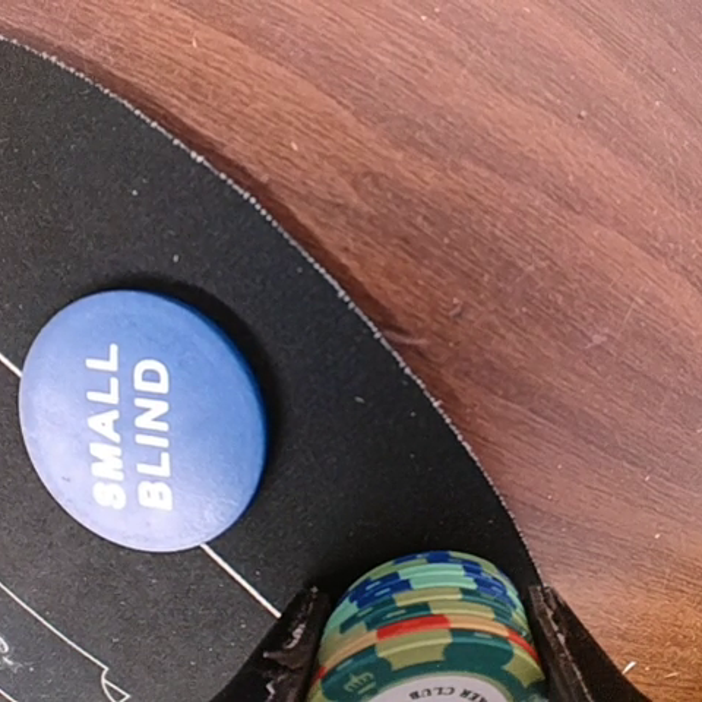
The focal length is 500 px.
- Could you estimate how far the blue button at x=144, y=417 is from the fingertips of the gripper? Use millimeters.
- Estimated at 67 mm.
